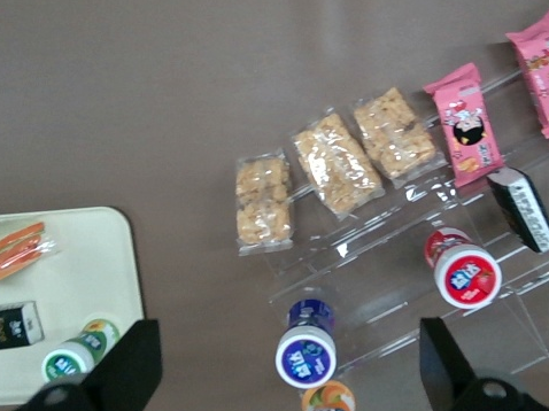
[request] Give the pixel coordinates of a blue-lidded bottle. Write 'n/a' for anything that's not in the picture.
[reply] (306, 347)
